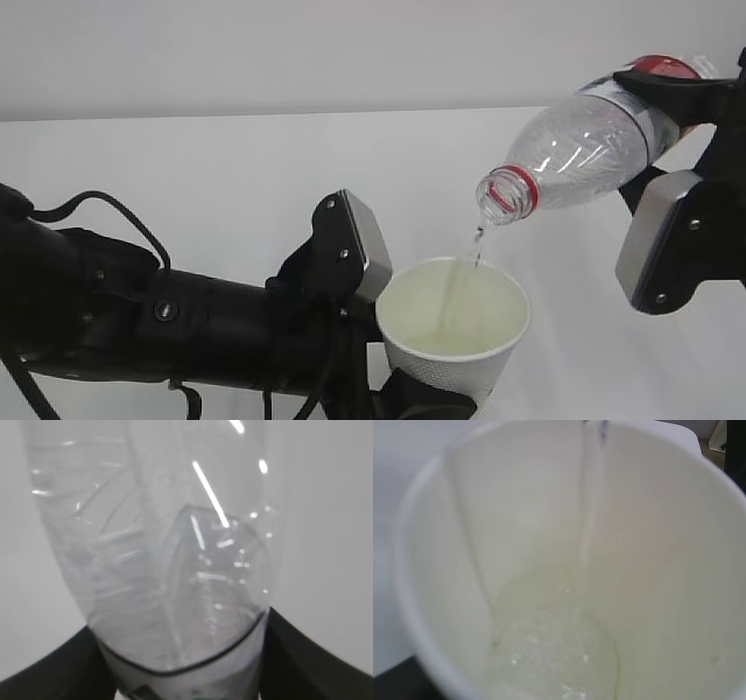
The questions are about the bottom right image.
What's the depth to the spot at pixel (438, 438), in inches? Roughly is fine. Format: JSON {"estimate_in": 13}
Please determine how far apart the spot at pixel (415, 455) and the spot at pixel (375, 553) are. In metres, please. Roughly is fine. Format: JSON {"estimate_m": 0.14}
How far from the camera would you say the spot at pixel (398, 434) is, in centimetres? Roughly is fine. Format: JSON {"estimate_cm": 33}
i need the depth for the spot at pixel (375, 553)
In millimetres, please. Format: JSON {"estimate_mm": 227}
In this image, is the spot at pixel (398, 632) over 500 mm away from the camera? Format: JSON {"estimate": false}
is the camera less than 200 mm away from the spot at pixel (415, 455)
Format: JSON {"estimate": false}
